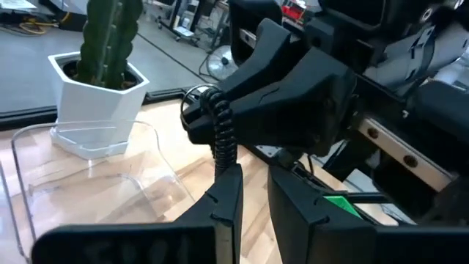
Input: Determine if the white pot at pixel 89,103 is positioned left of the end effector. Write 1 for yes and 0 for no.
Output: 1
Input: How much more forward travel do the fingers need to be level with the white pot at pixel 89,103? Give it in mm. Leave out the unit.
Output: 246
